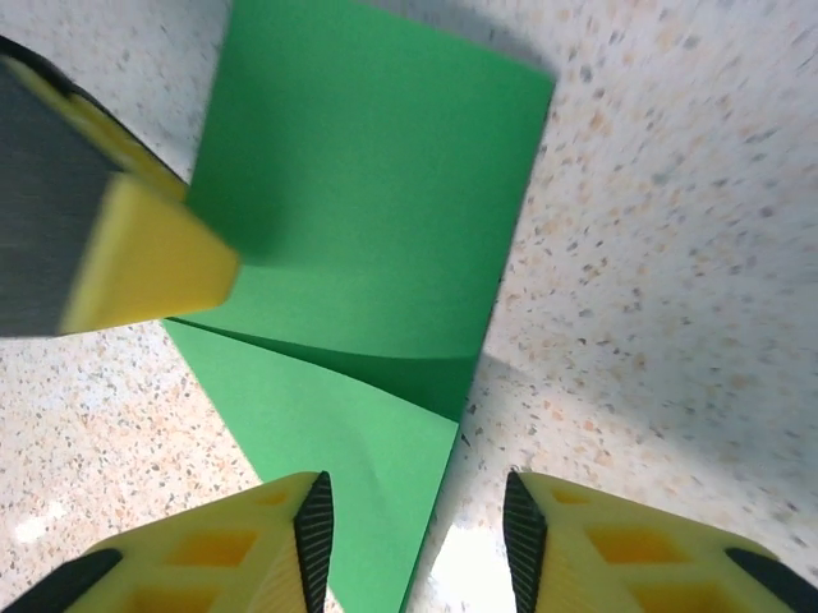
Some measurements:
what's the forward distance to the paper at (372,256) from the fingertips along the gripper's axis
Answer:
approx. 8 cm
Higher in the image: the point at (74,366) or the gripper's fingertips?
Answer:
the point at (74,366)
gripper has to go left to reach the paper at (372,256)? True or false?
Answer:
true
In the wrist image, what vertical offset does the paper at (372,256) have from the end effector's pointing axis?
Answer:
2 cm up
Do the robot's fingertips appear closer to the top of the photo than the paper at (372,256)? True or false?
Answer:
false
